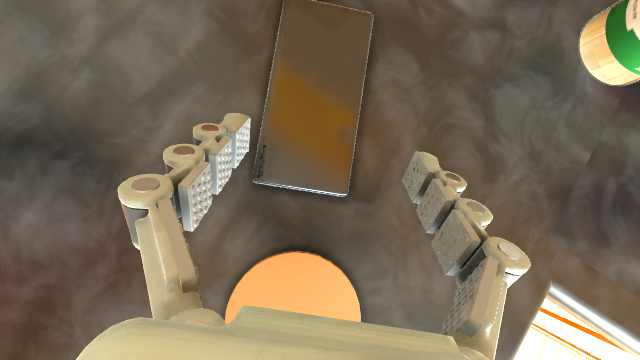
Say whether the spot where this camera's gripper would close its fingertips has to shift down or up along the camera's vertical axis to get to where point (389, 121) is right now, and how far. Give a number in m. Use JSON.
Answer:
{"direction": "up", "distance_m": 0.032}

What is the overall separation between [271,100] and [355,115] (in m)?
0.06

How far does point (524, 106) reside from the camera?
212 mm

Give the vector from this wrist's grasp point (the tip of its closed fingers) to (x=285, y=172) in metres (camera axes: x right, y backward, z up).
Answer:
(-0.031, -0.033, -0.008)

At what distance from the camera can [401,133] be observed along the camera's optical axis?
0.659 feet

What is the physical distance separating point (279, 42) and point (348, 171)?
109mm

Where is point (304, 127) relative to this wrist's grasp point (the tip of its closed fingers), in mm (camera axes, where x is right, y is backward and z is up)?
(-18, -36, 25)

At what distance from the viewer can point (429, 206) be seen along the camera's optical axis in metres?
0.13

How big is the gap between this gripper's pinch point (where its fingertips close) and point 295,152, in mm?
43

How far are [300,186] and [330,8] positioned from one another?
0.14m

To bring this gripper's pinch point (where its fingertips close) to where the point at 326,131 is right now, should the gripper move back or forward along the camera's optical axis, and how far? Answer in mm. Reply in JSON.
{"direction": "forward", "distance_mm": 38}

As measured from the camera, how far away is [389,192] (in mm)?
197

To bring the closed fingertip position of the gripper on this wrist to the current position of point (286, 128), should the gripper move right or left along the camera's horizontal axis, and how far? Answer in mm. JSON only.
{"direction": "left", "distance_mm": 31}

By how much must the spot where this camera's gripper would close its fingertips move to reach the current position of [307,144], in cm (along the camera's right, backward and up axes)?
(-1.5, -3.6, 1.2)

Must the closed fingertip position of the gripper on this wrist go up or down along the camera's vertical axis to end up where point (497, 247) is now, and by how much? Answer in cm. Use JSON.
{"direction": "down", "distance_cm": 3.8}

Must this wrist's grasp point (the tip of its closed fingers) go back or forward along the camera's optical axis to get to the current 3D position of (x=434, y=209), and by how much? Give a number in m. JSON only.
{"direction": "back", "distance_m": 0.027}

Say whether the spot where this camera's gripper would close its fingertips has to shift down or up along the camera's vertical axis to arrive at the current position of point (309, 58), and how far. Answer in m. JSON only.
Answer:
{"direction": "up", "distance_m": 0.077}

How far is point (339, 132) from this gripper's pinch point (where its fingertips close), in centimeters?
4.5

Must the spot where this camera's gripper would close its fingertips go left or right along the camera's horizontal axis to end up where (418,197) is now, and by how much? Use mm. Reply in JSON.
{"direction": "right", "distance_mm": 49}

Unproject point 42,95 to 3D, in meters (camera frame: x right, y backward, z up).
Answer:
(-0.197, -0.180, 0.060)
